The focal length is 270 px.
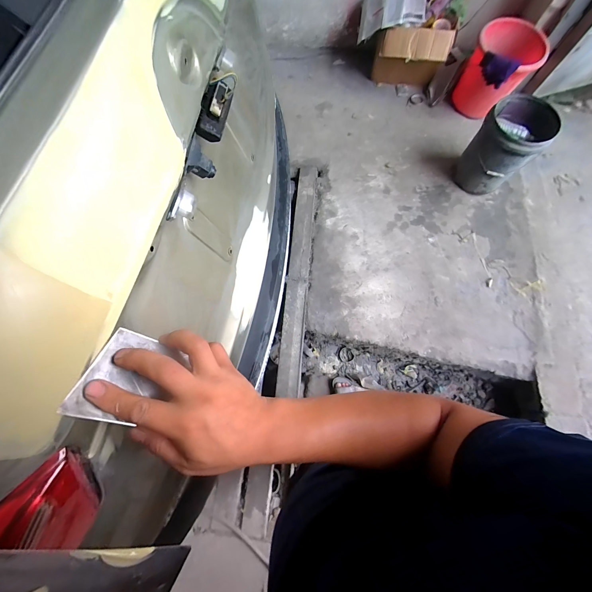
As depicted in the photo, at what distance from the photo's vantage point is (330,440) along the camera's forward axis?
259 mm

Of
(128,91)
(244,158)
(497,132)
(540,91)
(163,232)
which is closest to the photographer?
(128,91)

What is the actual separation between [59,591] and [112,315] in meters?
0.17

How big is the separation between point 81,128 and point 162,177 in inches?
2.78

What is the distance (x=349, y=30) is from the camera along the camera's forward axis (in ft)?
5.89

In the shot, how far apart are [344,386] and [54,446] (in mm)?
1185

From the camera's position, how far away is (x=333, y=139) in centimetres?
174.7

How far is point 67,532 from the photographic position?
0.23 m

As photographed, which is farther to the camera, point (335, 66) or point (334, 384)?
point (335, 66)

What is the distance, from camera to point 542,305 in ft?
4.95

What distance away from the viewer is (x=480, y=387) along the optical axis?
1565mm

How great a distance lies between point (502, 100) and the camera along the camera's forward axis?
1389 millimetres

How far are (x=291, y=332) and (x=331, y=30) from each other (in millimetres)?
2154

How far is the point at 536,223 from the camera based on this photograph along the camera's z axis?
1.65 meters

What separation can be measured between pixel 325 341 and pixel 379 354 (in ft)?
1.05

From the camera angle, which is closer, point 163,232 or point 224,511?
point 163,232

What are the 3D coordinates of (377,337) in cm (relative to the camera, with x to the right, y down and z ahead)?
(42.6, 21.6, 139.1)

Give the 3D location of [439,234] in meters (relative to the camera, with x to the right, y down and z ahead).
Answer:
(0.854, -0.366, 1.575)

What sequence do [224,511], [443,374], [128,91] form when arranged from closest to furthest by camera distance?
1. [128,91]
2. [224,511]
3. [443,374]

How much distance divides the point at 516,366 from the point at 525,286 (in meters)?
0.48

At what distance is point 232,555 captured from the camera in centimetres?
110.8

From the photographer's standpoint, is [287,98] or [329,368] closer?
[329,368]

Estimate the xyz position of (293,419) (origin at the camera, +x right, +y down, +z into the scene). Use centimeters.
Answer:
(-0.2, 12.1, 26.0)
